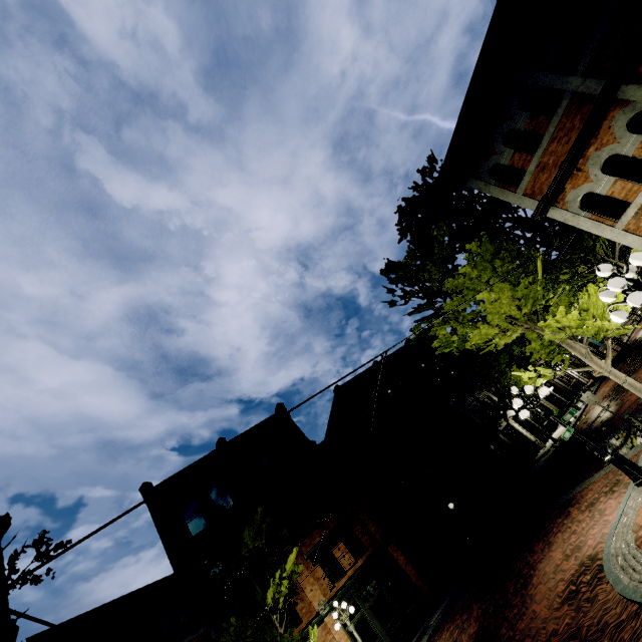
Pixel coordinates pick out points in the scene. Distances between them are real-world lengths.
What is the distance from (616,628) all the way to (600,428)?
14.0 metres

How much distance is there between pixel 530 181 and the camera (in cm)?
998

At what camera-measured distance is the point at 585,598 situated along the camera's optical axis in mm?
7348

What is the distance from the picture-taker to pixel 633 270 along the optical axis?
5.70 m

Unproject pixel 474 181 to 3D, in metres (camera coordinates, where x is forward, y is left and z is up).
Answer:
(11.06, -5.31, 4.82)

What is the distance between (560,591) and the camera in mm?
8445

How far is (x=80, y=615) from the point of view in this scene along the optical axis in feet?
41.1

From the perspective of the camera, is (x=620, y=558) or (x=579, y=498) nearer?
(x=620, y=558)

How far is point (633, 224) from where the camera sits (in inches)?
337

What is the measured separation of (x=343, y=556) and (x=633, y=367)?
21.4m

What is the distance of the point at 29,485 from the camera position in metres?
77.4

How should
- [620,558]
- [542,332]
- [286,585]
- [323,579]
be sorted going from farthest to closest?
[323,579] > [286,585] > [542,332] > [620,558]

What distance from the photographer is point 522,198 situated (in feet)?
33.4

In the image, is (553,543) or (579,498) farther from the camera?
(579,498)

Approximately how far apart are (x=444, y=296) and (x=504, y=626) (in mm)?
11505

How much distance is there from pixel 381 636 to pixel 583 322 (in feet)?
59.6

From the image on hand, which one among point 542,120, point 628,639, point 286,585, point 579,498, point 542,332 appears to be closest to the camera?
point 628,639

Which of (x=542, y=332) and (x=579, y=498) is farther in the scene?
(x=579, y=498)

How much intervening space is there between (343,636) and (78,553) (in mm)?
95353

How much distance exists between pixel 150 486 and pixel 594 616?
69.9ft

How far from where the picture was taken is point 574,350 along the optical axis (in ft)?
33.4

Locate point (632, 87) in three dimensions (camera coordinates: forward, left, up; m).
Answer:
(7.64, -7.42, 5.55)

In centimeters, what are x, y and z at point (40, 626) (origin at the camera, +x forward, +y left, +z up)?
(6644, 5803, -6322)
